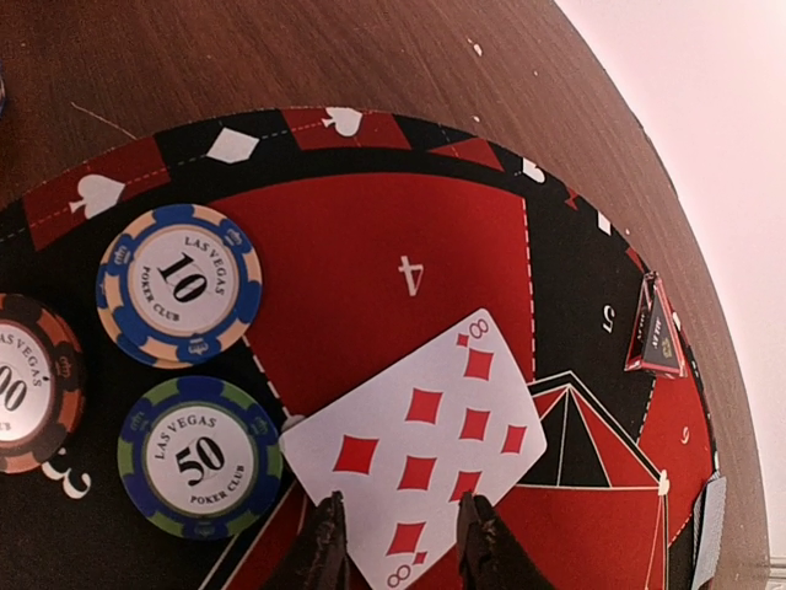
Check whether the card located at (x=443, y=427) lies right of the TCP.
Yes.
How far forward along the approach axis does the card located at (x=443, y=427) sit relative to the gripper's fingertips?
3.5 cm.
